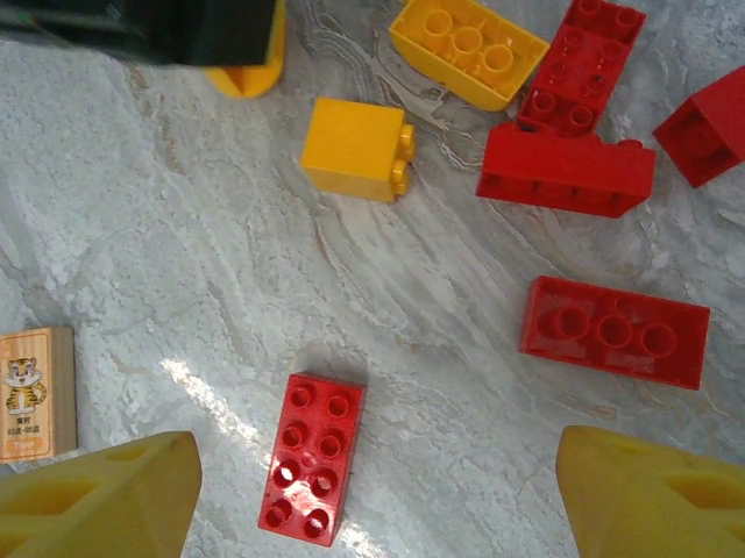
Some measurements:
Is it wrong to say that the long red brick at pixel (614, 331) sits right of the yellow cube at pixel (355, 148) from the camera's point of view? No.
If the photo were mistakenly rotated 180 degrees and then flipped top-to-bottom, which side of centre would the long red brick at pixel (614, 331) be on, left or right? Left.
